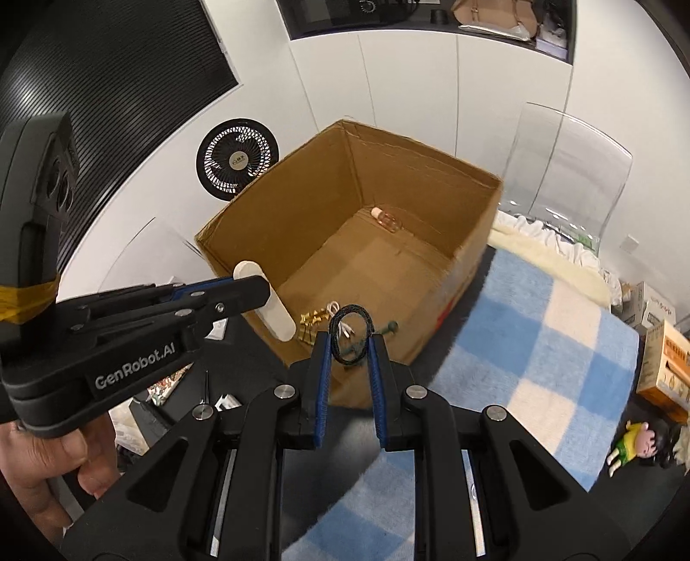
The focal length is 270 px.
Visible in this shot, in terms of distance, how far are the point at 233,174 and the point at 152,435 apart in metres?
0.66

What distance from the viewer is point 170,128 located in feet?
2.57

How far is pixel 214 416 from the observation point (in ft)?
0.21

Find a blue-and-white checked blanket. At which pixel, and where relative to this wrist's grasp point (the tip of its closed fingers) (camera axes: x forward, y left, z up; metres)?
(539, 337), offset (0.206, -0.311, -0.067)

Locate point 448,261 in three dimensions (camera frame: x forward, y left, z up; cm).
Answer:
(43.2, -17.6, 2.0)

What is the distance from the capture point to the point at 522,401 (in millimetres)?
298

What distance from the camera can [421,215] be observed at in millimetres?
425

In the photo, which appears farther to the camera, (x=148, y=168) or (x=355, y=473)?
(x=148, y=168)

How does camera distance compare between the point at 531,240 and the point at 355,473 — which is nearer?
the point at 355,473

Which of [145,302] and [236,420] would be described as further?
[145,302]

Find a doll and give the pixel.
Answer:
[634,442]

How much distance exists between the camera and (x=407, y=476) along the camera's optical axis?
286 millimetres

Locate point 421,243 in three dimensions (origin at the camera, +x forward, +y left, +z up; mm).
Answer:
(461, -135, 53)

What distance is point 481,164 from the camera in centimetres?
100.9

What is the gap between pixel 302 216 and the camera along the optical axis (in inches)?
16.92

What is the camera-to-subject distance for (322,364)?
97 mm

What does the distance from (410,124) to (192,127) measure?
0.97 m

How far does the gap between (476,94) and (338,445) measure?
3.707 ft

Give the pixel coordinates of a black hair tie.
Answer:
(350, 335)

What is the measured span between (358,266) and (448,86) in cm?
86.5
